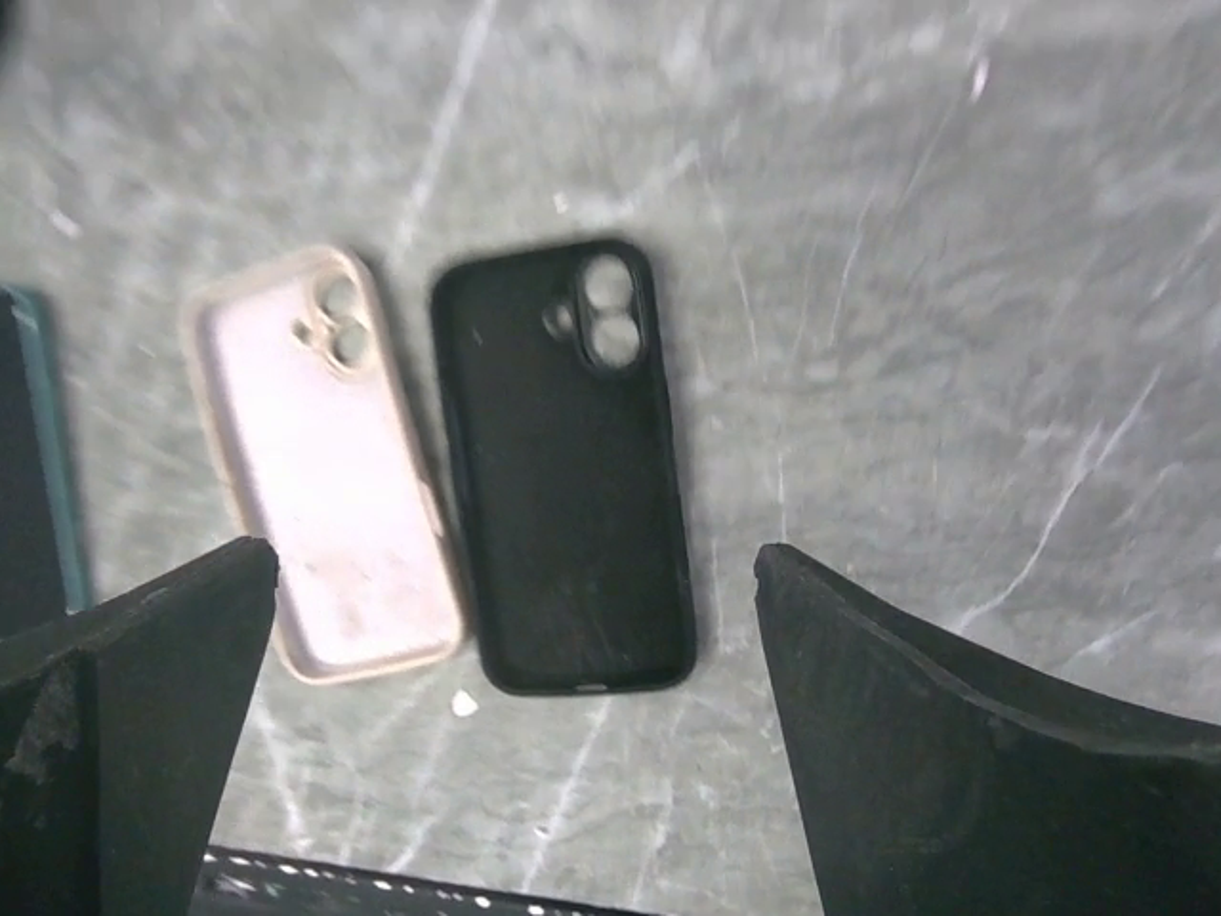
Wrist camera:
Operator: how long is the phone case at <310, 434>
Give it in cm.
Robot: ~15.8 centimeters
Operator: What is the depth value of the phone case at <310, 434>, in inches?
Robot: ~12.1 inches
